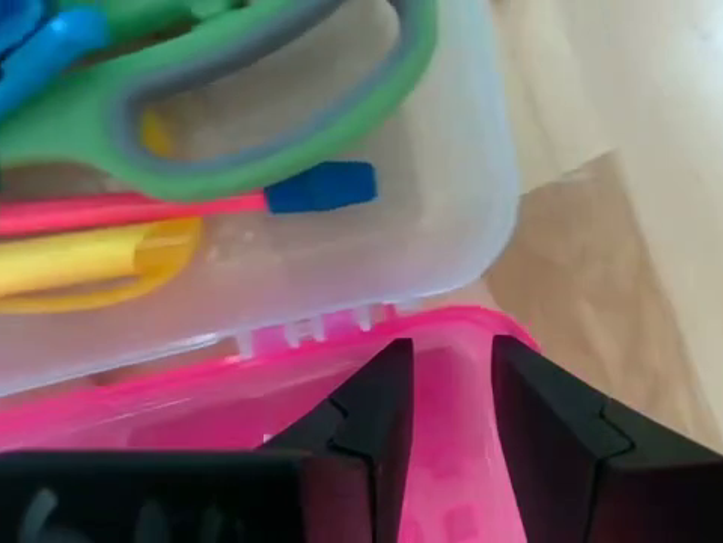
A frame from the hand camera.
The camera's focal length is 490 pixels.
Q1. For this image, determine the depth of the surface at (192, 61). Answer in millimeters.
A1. 97

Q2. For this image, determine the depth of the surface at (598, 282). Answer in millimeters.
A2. 128

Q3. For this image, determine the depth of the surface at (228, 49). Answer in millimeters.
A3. 97

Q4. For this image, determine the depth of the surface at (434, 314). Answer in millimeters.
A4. 122

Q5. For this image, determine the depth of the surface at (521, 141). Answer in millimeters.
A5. 123

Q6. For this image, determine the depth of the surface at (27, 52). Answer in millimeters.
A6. 91

